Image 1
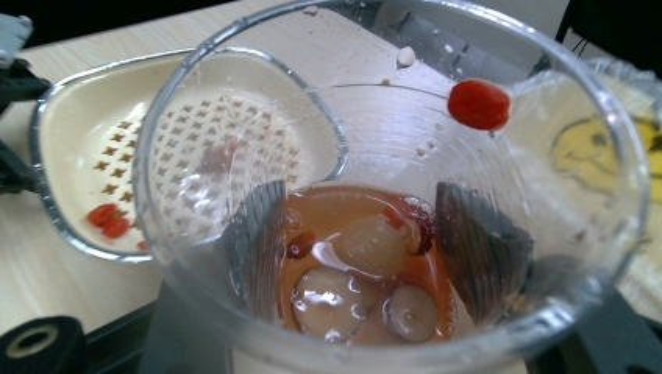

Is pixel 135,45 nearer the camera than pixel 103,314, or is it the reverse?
Pixel 103,314
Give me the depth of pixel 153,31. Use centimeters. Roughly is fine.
47 cm
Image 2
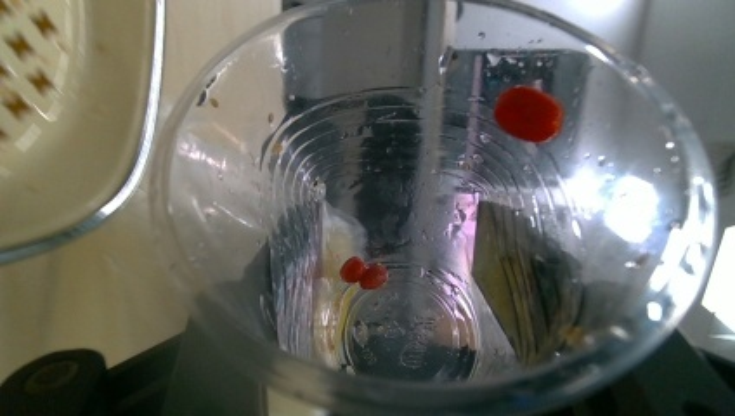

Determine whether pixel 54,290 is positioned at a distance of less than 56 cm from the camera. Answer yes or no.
Yes
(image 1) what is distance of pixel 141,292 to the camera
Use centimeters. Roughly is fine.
25 cm
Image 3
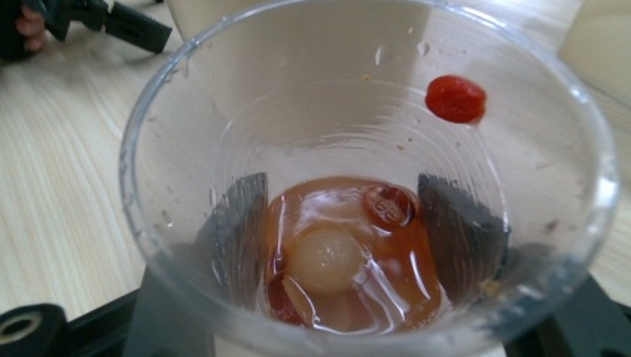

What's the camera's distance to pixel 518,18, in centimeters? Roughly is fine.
25 cm
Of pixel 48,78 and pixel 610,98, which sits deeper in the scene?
Pixel 48,78
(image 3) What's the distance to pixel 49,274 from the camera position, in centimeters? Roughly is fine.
15 cm
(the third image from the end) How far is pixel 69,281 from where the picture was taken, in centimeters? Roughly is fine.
24 cm
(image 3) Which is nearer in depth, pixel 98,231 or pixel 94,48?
Pixel 98,231
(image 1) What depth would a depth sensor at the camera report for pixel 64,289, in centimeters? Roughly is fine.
24 cm
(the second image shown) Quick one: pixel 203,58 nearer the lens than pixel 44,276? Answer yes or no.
No
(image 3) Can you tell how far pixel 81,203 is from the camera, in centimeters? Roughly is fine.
18 cm
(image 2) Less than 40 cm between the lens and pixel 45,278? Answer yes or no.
Yes
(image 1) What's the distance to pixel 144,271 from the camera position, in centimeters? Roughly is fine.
26 cm
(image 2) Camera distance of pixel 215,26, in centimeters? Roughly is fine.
36 cm
